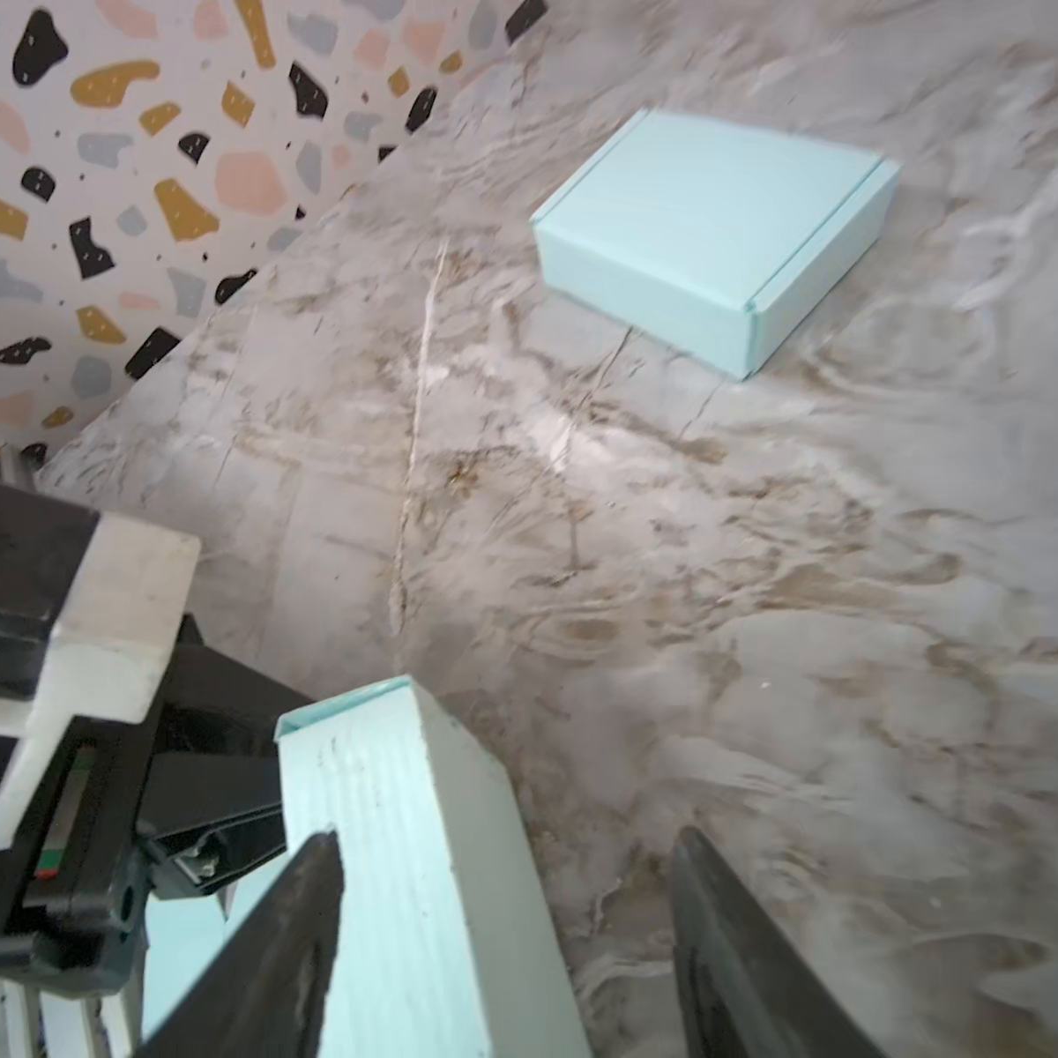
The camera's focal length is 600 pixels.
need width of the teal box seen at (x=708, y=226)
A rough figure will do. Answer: About 16 cm.
